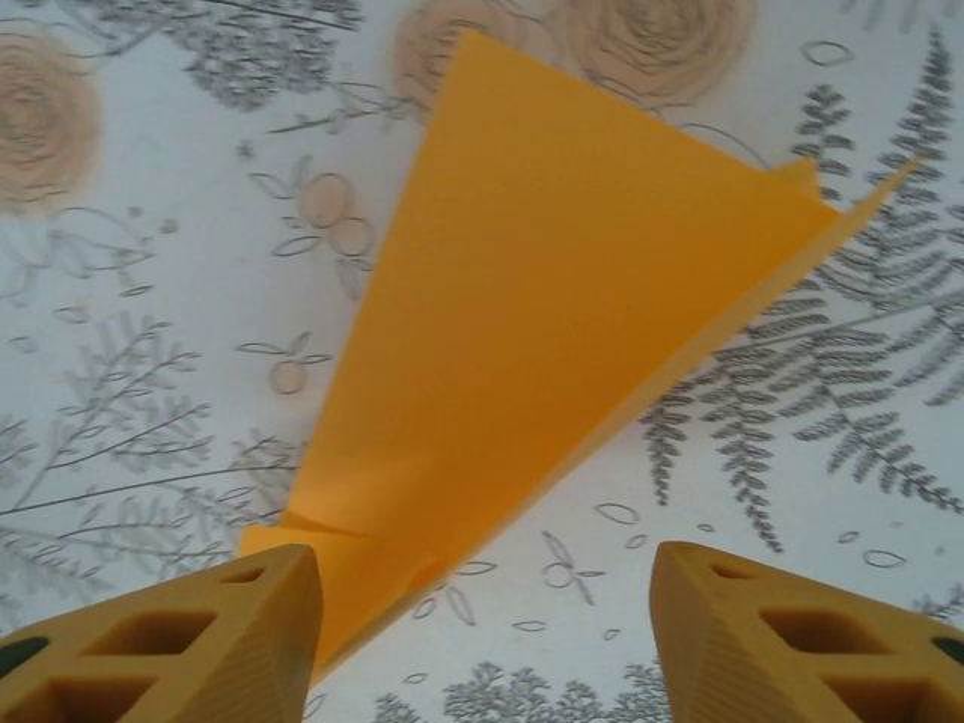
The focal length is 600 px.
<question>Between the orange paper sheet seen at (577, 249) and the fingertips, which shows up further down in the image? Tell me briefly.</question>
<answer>In the image, the fingertips appear further down.</answer>
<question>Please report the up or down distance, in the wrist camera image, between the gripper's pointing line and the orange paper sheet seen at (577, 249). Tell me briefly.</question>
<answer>Just 1.5 inches up.</answer>
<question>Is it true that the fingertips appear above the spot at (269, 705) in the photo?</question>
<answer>Yes.</answer>
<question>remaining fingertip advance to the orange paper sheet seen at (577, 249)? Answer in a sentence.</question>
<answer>It's 2.1 inches.</answer>
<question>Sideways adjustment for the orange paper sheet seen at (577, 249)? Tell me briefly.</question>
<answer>0.7 inches right, approximately.</answer>
